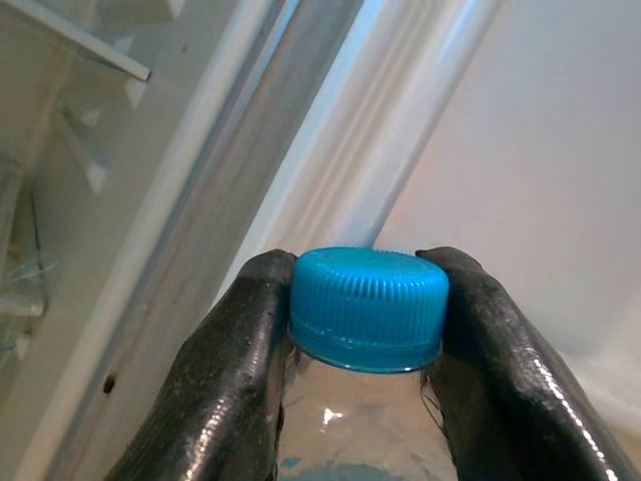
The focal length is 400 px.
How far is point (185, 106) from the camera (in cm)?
21.2
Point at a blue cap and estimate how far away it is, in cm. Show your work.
Pixel: (368, 308)
Opposite edges: (291, 300), (444, 319)
Size in pixels = √((444 - 291)² + (319 - 300)²) = 154 px
True size ≈ 2.8 cm
Depth = focal length · true size / size in pixels = 400 · 2.8 / 154 = 7.3 cm
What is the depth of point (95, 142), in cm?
28.8
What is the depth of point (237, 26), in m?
0.198
